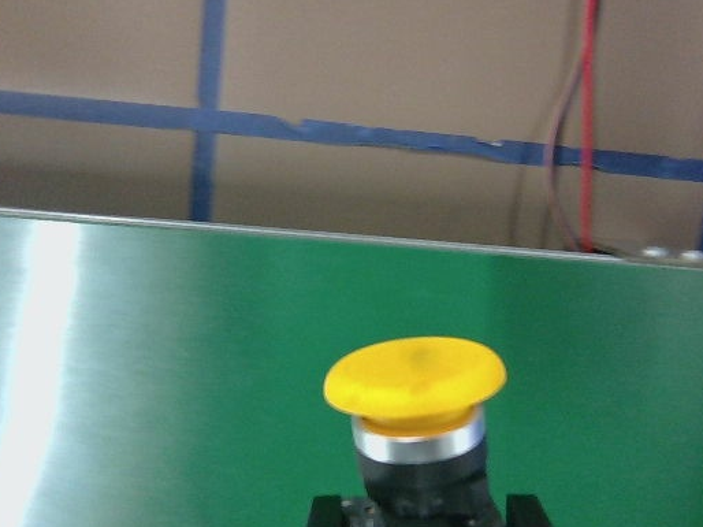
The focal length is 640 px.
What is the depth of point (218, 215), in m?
0.293
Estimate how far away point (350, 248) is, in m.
0.227
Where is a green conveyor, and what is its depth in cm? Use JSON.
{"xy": [141, 438], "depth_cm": 24.1}
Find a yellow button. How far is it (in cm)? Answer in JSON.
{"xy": [417, 385], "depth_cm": 14.3}
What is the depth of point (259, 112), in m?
0.284
